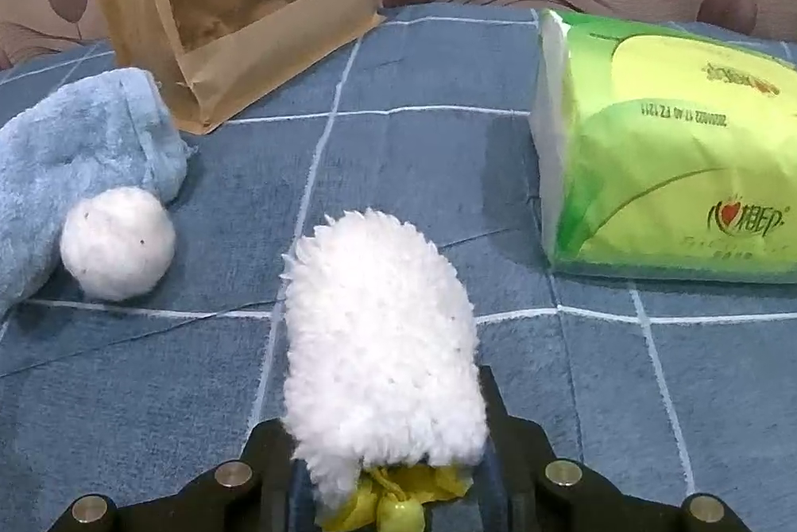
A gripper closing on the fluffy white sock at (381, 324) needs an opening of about 1.5 inches.
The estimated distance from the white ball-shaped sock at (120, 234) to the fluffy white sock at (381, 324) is 4.3 inches.
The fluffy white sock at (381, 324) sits 3.8 inches from the camera.
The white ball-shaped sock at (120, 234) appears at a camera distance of 5.9 inches.
